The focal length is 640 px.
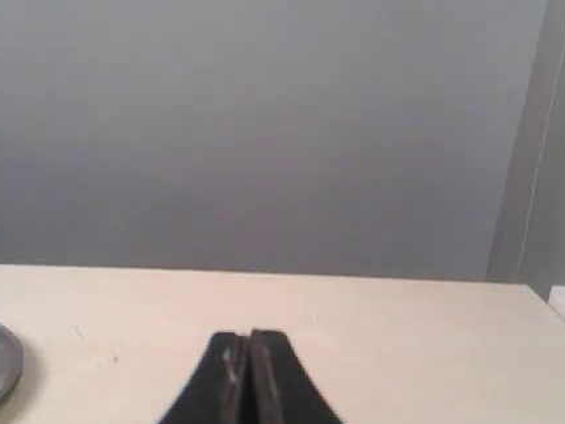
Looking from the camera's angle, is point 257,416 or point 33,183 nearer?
point 257,416

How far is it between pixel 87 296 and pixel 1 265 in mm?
119

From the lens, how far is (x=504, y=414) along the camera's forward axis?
519mm

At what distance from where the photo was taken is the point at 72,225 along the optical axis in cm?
94.1

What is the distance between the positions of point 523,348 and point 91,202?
0.610 m

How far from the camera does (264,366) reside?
0.100 metres

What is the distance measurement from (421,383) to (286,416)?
48.7 centimetres

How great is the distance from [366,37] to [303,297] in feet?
1.348

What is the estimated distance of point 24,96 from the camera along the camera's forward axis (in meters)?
0.863

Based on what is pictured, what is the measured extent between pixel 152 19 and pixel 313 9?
21.7 cm

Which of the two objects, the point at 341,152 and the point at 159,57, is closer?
the point at 159,57

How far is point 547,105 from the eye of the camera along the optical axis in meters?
0.976

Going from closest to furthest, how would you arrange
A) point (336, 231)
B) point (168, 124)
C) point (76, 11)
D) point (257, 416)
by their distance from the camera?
1. point (257, 416)
2. point (76, 11)
3. point (168, 124)
4. point (336, 231)

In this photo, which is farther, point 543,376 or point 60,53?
point 60,53

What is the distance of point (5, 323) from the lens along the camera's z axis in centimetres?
57.8

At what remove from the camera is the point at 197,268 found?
3.280ft

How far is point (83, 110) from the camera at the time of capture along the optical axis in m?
0.882

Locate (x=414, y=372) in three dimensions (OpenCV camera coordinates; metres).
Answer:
(0.113, 0.136, 0.561)

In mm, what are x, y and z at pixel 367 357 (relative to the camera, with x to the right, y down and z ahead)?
(75, 128, 577)

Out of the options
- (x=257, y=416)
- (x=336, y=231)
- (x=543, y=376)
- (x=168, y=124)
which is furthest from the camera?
(x=336, y=231)

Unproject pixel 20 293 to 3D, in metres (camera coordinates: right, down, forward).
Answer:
(-0.260, 0.081, 0.633)

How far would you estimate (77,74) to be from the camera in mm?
862

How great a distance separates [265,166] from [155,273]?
306 millimetres
